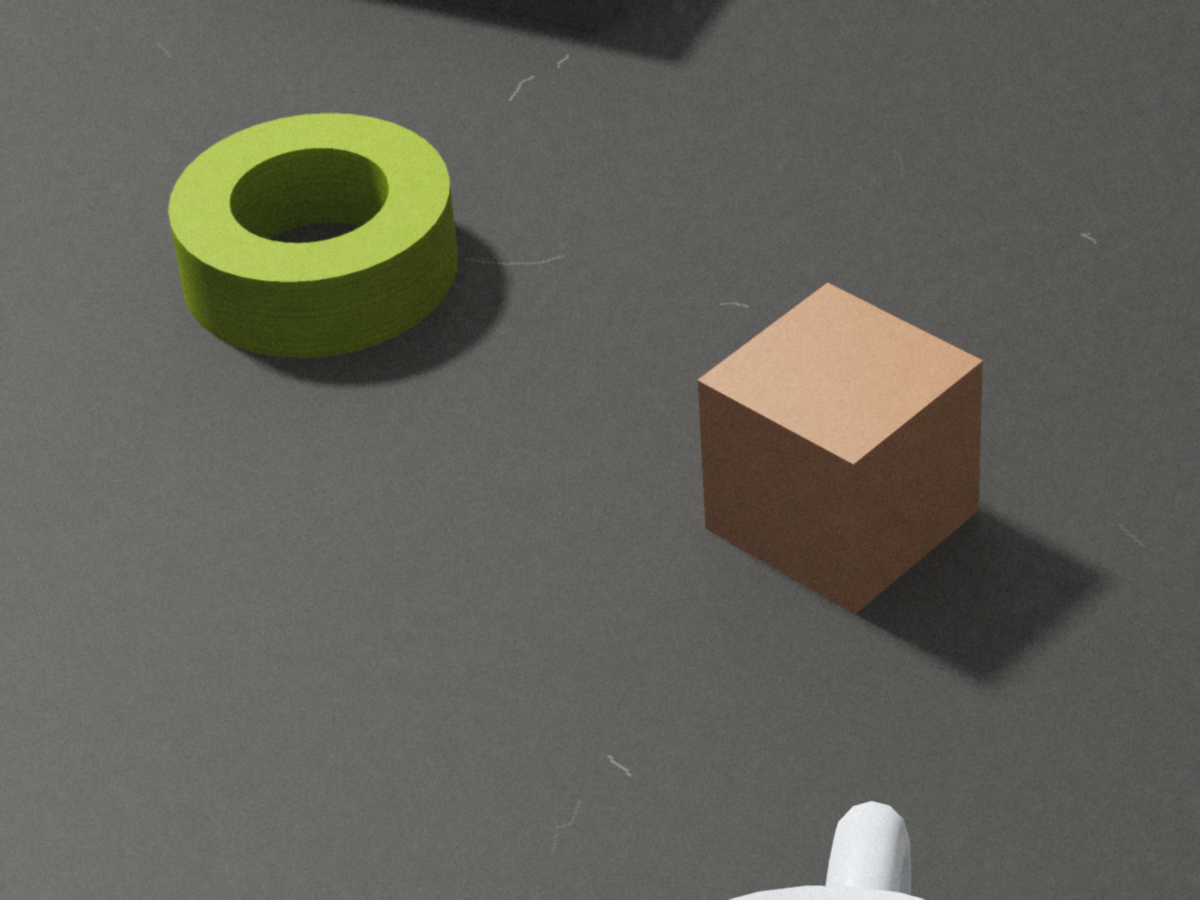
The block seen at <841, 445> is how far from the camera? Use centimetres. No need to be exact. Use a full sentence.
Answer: The block seen at <841, 445> is at a depth of 54 centimetres.
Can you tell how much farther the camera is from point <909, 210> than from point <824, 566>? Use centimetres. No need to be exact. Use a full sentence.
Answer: The front-to-back separation from point <824, 566> back to point <909, 210> is 9 centimetres.
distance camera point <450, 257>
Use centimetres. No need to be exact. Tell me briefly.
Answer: Along the camera's viewing axis, point <450, 257> is 63 centimetres out.
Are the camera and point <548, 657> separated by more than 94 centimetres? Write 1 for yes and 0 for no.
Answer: 0
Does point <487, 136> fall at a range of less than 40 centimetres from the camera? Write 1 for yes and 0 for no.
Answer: 0
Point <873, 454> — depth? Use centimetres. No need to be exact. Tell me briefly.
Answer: The depth of point <873, 454> is 54 centimetres.
